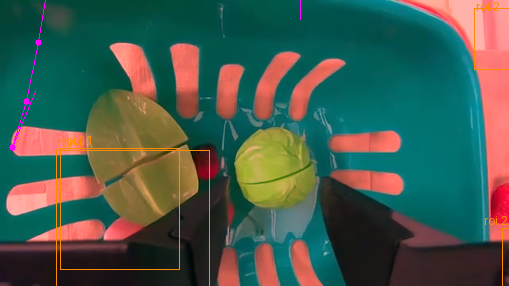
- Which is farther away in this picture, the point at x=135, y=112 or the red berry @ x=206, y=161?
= red berry @ x=206, y=161
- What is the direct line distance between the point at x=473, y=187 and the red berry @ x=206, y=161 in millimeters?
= 143
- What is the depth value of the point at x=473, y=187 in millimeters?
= 118
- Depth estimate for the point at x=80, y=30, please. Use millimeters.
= 98
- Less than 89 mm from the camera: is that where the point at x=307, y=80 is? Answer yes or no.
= No
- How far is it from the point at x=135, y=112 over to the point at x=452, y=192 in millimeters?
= 167
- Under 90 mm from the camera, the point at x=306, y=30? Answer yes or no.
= No
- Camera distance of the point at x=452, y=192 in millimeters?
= 126
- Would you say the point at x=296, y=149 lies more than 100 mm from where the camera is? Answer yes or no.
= Yes
